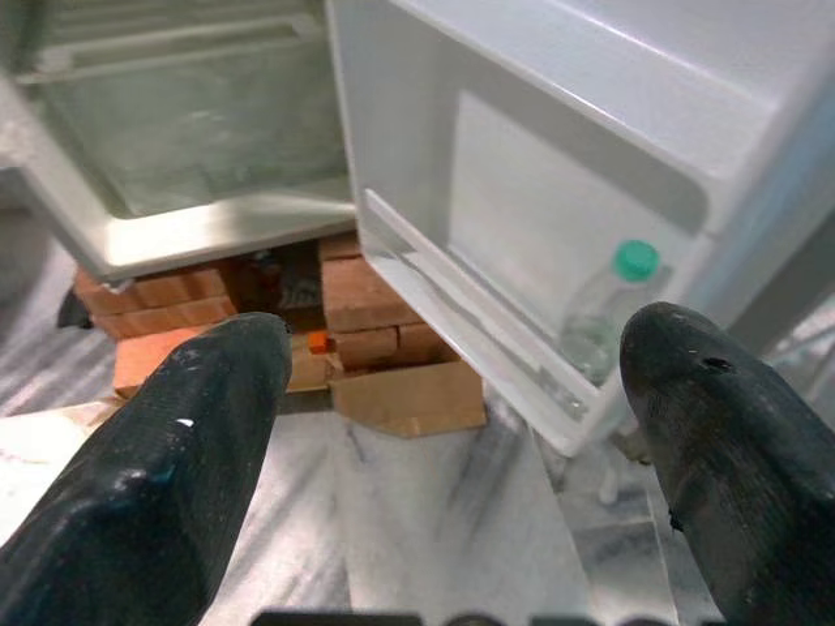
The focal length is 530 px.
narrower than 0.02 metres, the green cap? No.
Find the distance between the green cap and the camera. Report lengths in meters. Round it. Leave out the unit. 0.36
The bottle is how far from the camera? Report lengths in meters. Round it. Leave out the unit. 0.41
